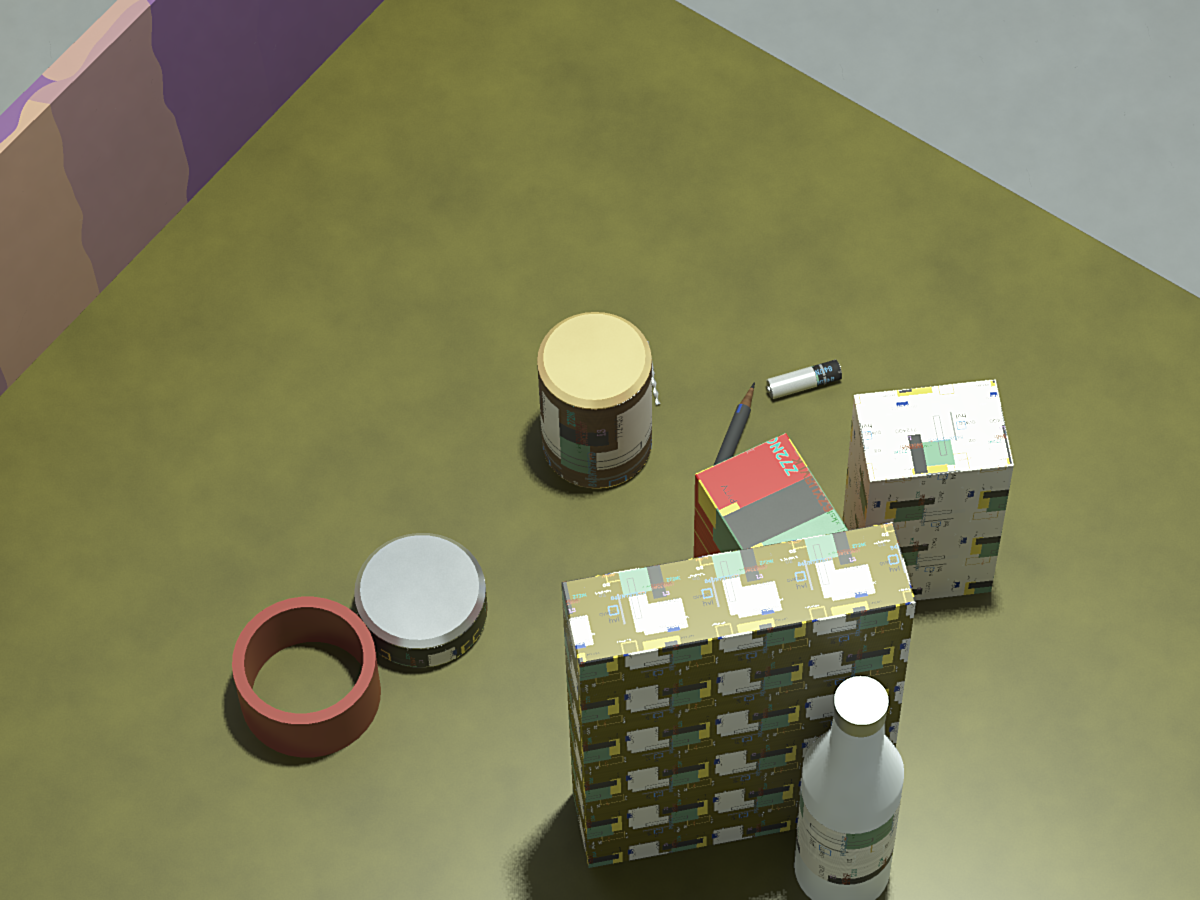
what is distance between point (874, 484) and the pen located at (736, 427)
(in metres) 0.21
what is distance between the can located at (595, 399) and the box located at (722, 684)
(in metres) 0.29
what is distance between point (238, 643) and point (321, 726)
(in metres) 0.08
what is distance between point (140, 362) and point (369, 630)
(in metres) 0.28
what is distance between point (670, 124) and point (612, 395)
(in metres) 0.32
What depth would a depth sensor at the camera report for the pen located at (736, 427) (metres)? 2.24
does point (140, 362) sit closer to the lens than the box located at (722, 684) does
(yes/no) No.
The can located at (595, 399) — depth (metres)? 2.13
